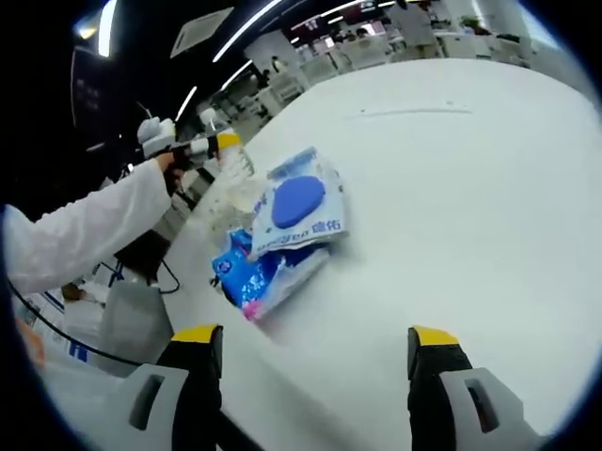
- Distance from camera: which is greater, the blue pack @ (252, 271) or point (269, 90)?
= point (269, 90)
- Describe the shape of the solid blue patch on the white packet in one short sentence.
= The blue patch is a rounded, roughly oval shape.
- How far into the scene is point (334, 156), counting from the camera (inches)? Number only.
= 12.6
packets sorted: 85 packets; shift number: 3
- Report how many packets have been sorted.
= 85 packets
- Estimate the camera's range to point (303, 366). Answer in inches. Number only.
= 6.0
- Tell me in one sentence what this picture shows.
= A wide-angle view over a white table in an office shows some plastic packets near its edge, two gripper fingers in the foreground and a person's white-sleeved arm at the left.
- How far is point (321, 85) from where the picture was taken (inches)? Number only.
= 31.3
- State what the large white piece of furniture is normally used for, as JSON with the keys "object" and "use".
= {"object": "table", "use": "providing a flat surface to put things on or work at"}
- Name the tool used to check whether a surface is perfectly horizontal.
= A spirit level
